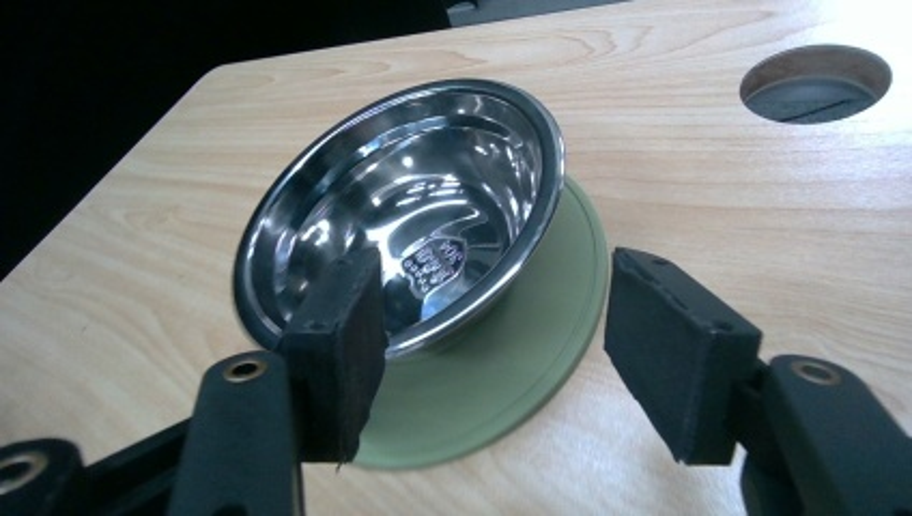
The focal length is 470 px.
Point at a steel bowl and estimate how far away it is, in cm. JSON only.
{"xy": [426, 181], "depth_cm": 22.2}
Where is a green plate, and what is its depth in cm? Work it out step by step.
Pixel: (457, 394)
Opposite edges: (382, 468), (606, 242)
Size in pixels = √((606 - 382)² + (468 - 242)²) = 318 px
True size ≈ 11.8 cm
Distance from the camera = focal length · true size / size in pixels = 470 · 11.8 / 318 = 17.4 cm
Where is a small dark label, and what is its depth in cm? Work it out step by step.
Pixel: (431, 265)
Opposite edges: (410, 278), (463, 246)
Size in pixels = √((463 - 410)² + (278 - 246)²) = 62 px
True size ≈ 2.7 cm
Distance from the camera = focal length · true size / size in pixels = 470 · 2.7 / 62 = 20.5 cm
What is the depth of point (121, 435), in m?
0.234
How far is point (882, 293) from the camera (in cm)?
13.9
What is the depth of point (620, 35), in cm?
26.2
